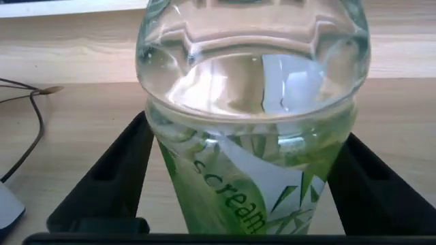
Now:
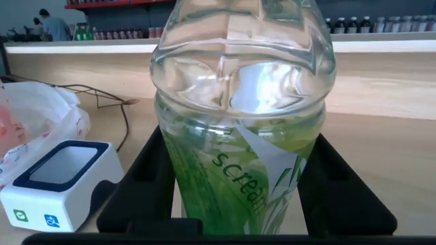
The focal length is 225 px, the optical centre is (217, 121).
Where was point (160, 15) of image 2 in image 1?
out of view
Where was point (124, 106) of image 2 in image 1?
[37, 97]
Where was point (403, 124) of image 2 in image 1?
[382, 86]
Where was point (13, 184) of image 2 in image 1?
out of view
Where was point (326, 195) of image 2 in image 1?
on the gripper
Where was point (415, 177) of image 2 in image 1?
[418, 148]
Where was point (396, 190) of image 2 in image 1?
[404, 167]
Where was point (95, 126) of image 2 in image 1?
out of view
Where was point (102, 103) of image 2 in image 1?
[5, 96]
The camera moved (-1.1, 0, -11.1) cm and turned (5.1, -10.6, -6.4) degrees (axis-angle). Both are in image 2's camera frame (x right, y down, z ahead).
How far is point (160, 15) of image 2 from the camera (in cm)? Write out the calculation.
Same point in image 1: out of view, so can't triangulate
Estimated depth ≈ 205.1 cm
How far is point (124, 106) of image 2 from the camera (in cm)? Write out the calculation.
Same point in image 1: (37, 97)
Lens distortion: small
Without the rotation = (37, 97) rotated by (-5.1, 10.6, 6.4) degrees = (100, 103)
Disparity in x = 100 - 124 = -24 px
Pixels from centre = 100 - 217 = -117 px
Depth = (focal length × move right - pixels from centre × move ahead) / disparity = (225 × (-1.1) - (-117) × (-11.1)) / (-24) = (-247.5 - 1298.7) / (-24) = -1546.2 / (-24) = 64.4 cm
